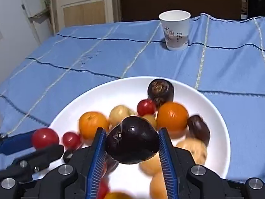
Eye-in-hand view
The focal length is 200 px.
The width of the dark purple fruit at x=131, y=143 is 3.1 centimetres.
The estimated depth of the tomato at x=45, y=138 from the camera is 17.3 centimetres.
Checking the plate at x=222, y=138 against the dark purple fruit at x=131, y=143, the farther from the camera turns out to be the plate.
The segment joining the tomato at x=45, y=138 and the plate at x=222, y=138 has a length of 20.4 centimetres.
